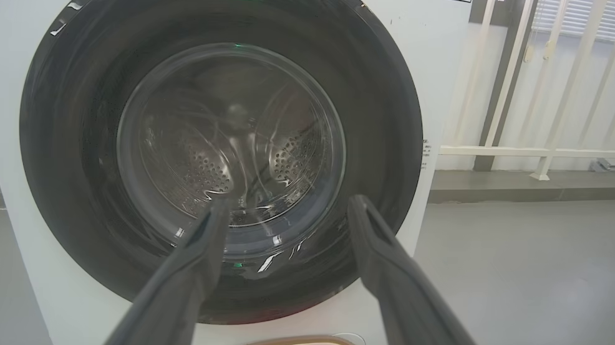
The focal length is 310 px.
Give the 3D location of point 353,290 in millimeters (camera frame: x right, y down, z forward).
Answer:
(78, 199, 529)

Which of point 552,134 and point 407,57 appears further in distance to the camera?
point 552,134

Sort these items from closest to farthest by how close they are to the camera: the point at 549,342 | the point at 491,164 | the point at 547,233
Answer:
the point at 549,342 → the point at 547,233 → the point at 491,164

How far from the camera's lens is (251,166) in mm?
451

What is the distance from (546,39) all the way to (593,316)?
113.6 cm

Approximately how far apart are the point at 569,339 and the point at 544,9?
1271 mm

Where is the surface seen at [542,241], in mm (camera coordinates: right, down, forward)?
(888, 262, 1193)

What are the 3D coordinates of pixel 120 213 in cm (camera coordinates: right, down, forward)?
(-24.6, 5.4, 38.6)

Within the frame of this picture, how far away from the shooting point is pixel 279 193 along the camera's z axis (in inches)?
18.74

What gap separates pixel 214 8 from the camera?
1.008 feet

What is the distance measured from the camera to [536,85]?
4.725ft

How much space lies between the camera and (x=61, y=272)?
0.413m

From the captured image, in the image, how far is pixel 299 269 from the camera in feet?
1.504

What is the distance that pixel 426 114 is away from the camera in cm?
43.7

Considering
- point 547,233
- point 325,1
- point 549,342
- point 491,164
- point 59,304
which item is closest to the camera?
point 325,1

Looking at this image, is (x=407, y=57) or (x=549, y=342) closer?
(x=407, y=57)

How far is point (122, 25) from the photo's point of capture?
0.295 meters

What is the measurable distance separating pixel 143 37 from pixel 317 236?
13.55 inches

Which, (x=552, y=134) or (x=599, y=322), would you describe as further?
(x=552, y=134)

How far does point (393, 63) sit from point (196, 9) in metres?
0.229

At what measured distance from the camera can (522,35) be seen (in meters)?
1.317

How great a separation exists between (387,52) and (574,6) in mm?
1503

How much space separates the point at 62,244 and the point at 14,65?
225mm
